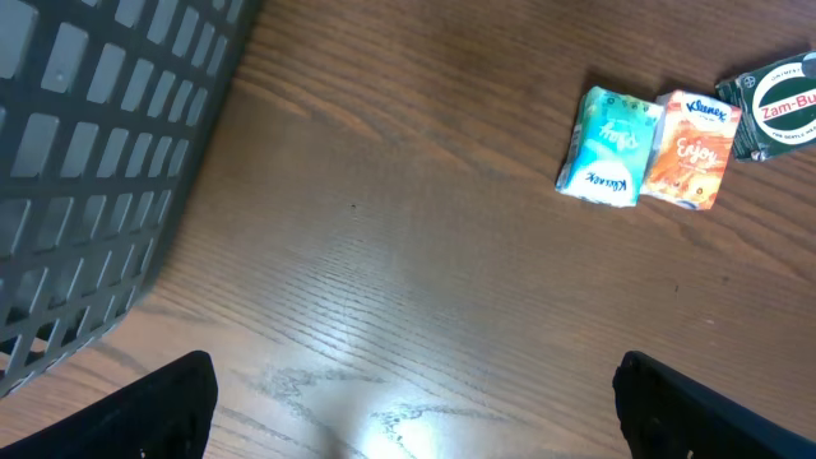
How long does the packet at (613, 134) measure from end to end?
75 millimetres
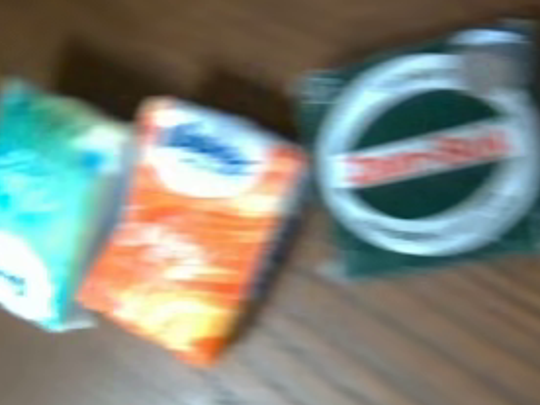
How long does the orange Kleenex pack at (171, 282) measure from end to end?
72 millimetres
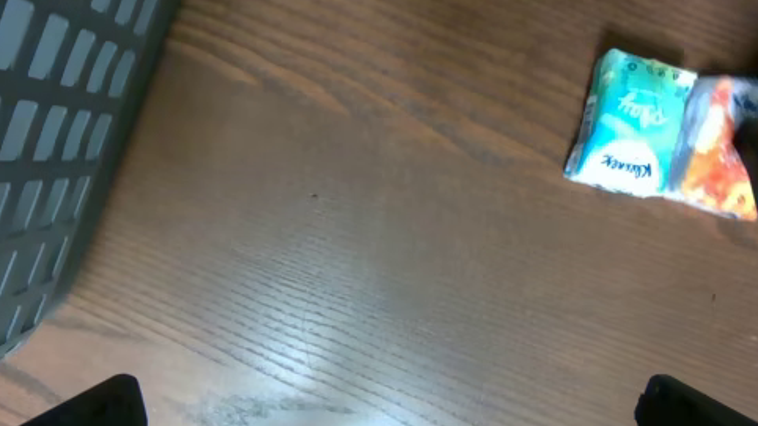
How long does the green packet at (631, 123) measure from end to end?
75 millimetres
